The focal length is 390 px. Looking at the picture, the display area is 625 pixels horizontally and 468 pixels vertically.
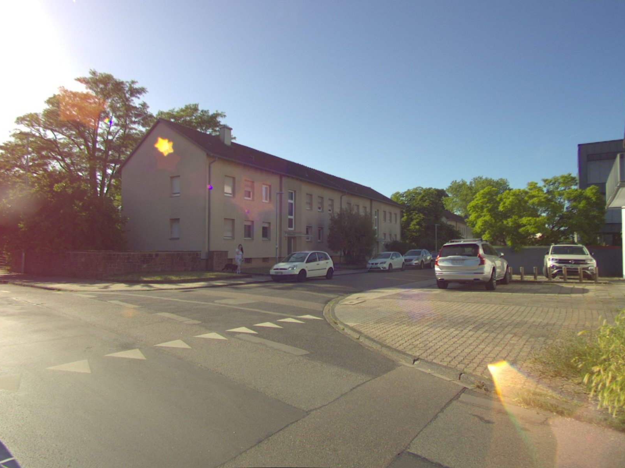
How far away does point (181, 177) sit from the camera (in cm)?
2497

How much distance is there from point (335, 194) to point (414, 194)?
2905 cm

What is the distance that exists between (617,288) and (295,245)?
2163 centimetres

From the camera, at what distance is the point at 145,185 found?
2697cm

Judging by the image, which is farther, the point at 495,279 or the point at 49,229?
the point at 49,229

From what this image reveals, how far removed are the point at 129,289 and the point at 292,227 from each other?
1808 centimetres

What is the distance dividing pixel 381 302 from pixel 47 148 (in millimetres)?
29875

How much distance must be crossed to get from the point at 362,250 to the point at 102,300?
22.8m

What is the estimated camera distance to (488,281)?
46.6ft

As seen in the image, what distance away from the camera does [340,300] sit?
12443 millimetres

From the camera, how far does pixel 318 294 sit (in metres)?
13.8

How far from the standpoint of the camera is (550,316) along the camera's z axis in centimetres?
852

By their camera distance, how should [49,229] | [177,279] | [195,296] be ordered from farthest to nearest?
[49,229], [177,279], [195,296]

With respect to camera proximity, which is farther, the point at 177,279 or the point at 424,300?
the point at 177,279

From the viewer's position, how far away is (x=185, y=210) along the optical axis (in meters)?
24.7

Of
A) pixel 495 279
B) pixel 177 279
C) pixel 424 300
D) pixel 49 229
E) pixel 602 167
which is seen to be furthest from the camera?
pixel 602 167

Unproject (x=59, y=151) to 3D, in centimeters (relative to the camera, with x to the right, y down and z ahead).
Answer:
(-2002, -641, 2948)

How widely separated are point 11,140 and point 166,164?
40.8ft

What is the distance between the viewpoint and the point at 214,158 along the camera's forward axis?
24.5 m

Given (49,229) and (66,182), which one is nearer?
(49,229)

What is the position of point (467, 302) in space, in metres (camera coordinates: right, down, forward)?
(4.17, 1.79, 10.90)

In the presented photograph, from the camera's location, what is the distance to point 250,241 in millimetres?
27395

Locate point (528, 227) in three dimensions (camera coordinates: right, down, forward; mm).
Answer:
(13594, -417, 25706)
